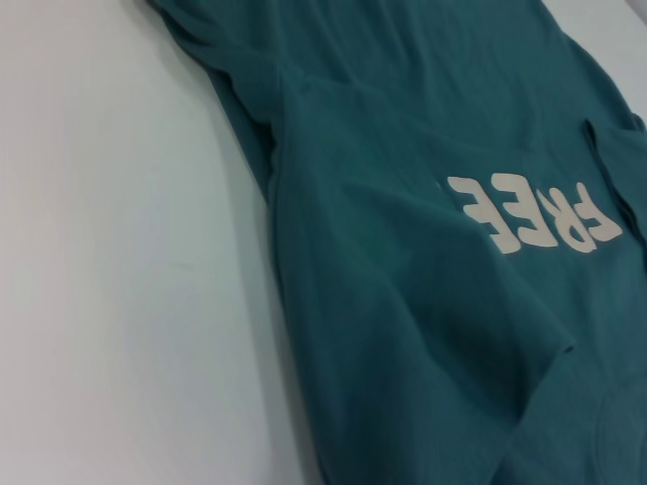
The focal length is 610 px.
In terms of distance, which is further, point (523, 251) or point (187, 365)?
point (523, 251)

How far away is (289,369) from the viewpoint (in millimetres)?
231

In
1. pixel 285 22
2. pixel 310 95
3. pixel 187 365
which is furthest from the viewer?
pixel 285 22

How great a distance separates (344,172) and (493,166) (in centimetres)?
13.6

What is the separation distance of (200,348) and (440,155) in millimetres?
212

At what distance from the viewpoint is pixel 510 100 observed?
0.469 metres

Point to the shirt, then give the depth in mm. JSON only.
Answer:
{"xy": [405, 263], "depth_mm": 278}

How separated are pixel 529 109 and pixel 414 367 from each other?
315 millimetres

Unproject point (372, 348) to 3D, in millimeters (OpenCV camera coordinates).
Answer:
(21, 38, 232)

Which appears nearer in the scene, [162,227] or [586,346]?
[162,227]

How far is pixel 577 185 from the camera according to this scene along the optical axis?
0.441 m

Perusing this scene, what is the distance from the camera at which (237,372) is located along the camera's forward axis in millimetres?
219

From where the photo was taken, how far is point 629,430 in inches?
12.09

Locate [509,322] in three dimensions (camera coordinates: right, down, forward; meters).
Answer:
(0.077, 0.031, 0.248)

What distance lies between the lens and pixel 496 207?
0.369 meters

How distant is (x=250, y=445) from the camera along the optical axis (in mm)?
206

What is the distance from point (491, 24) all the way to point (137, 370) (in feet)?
1.529

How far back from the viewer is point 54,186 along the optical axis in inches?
8.92
